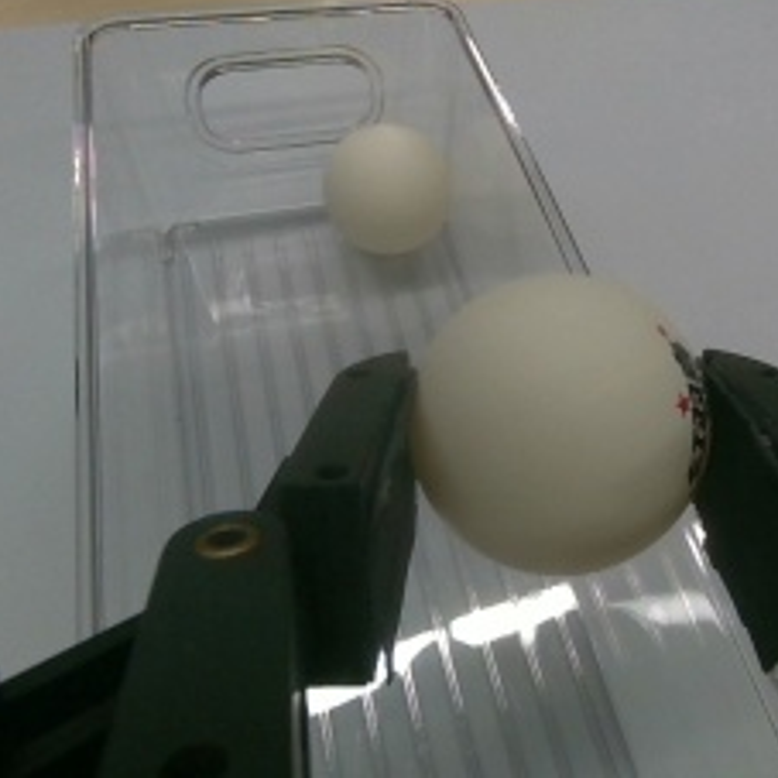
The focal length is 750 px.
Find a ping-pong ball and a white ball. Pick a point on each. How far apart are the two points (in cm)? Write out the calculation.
Ping-pong ball: pixel (560, 436), depth ≈ 7.2 cm
White ball: pixel (385, 186), depth ≈ 22.1 cm
Difference in the image plane ≈ 7.1 cm
Depth difference = 22.1 - 7.2 = 14.9 cm
Straight-line distance = √(difference in the image plane² + depth difference²) = √(7.1² + 14.9²) = 16.5 cm
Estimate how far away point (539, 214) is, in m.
0.269
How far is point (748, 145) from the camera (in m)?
0.302
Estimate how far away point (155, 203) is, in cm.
25.0
